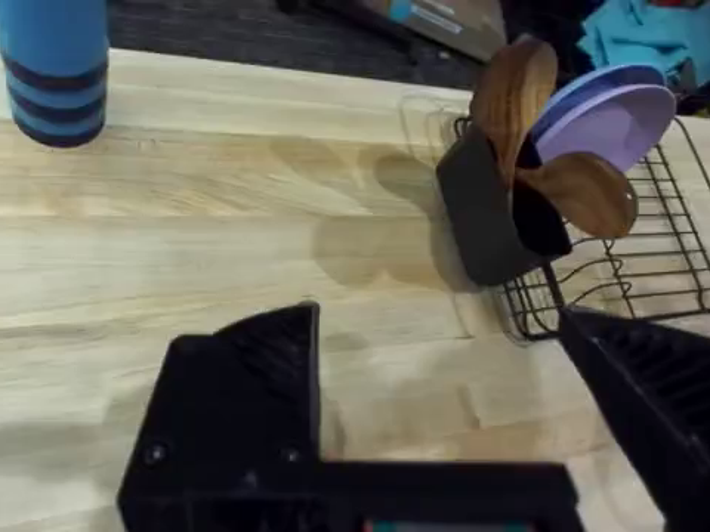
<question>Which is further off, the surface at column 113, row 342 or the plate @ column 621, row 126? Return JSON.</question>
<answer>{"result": "plate @ column 621, row 126"}</answer>
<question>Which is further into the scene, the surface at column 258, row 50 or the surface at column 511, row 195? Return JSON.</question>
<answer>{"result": "surface at column 258, row 50"}</answer>
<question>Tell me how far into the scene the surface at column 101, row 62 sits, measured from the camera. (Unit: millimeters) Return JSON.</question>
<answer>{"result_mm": 395}</answer>
